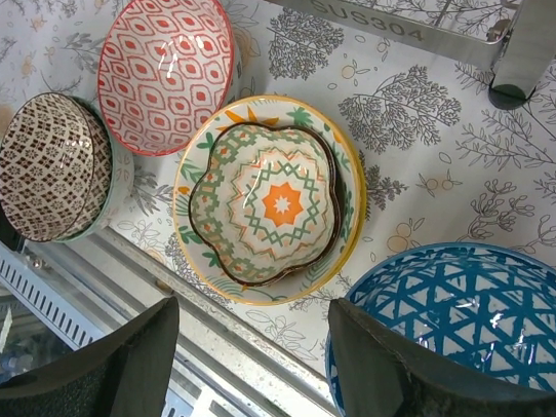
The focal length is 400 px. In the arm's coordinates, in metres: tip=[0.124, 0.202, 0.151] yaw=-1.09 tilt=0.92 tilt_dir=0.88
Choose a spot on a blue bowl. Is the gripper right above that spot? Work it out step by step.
Blue bowl: at (484, 305)
Spot straight below the gripper: (320, 264)
Offset right in the picture ≈ 0.080 m
Offset up in the picture ≈ -0.019 m
Picture right, in the arm's axes = (cos(yaw), sin(yaw)) = (cos(-1.09), sin(-1.09)) = (0.462, -0.887)
Picture up, in the arm's axes = (-sin(yaw), cos(yaw)) = (0.887, 0.462)
Move = offset right × picture right + offset up × picture up = 0.080 × (0.462, -0.887) + (-0.019) × (0.887, 0.462) = (0.020, -0.080) m
New position = tip + move = (0.124, 0.202) + (0.020, -0.080) = (0.144, 0.122) m
Length of the move = √(0.020² + (-0.080)²) = 0.082 m
Lined up (within 0.02 m)? 0.082 ≥ 0.02, so no
